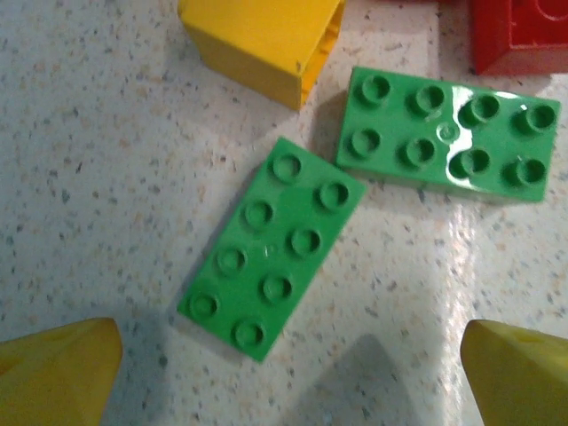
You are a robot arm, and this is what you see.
Query: Would it be wrong to say the red brick at (x=519, y=31) is in the right half of the picture?
1. yes 2. no
Result: 2
Query: Is it false that the red brick at (x=519, y=31) sits right of the photo's centre?
1. no 2. yes
Result: 1
